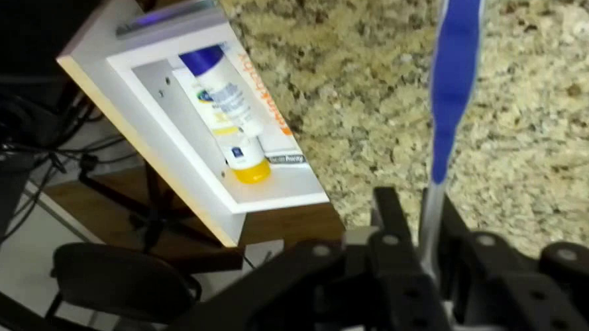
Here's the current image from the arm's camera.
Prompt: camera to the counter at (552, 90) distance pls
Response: ~31.3 centimetres.

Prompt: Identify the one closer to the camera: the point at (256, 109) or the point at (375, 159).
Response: The point at (375, 159).

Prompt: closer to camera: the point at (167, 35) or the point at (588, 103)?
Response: The point at (588, 103).

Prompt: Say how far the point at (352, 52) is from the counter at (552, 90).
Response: ~13.6 centimetres.

